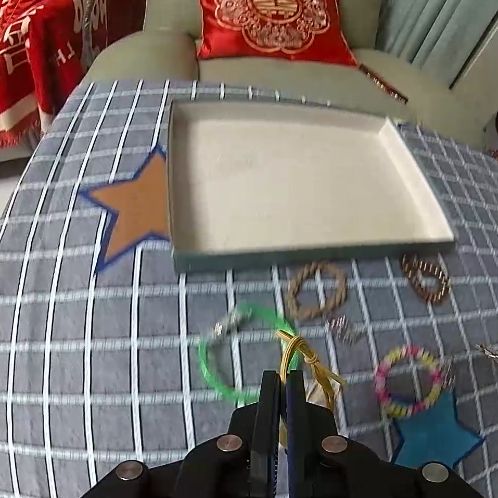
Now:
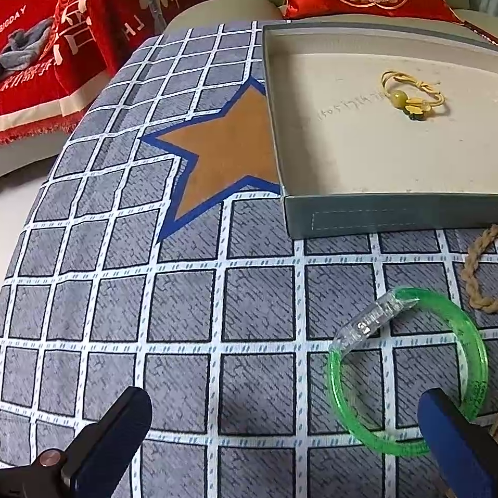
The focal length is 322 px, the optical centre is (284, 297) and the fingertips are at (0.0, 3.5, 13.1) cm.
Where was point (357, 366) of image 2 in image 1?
[216, 352]
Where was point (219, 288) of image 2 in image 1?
[134, 305]
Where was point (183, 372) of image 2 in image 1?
[115, 359]
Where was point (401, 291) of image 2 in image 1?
[242, 307]
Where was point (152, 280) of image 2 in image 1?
[91, 300]
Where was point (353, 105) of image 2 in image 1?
[234, 169]
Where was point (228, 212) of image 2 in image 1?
[138, 256]
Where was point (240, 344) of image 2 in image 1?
[148, 338]
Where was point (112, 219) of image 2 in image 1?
[59, 257]
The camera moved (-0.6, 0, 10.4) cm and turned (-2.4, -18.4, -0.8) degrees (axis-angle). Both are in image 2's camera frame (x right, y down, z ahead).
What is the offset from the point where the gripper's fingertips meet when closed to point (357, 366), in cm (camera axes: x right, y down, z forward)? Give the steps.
Match in image 1: (216, 352)
Lens distortion: too large to triangulate
Depth: about 13.9 cm
Right of the camera: about 3.3 cm
Down from the camera: about 3.1 cm
Offset = (right, down, depth) - fingertips = (3.3, 3.1, 13.9) - (0.0, 3.5, 13.1) = (3.3, -0.4, 0.8) cm
Is that point where the fingertips would close? maybe
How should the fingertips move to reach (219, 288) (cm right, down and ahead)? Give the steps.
Match in image 1: (134, 305)
Lens distortion: too large to triangulate
Depth: about 15.6 cm
Right of the camera = (x - centre x) * depth / focal length = (219 - 284) * 15.6 / 322 = -3.1 cm
Down from the camera = (y - centre y) * depth / focal length = (288 - 297) * 15.6 / 322 = -0.4 cm
Offset = (right, down, depth) - fingertips = (-3.1, -0.4, 15.6) - (0.0, 3.5, 13.1) = (-3.1, -3.9, 2.5) cm
Is that point where the fingertips would close? no
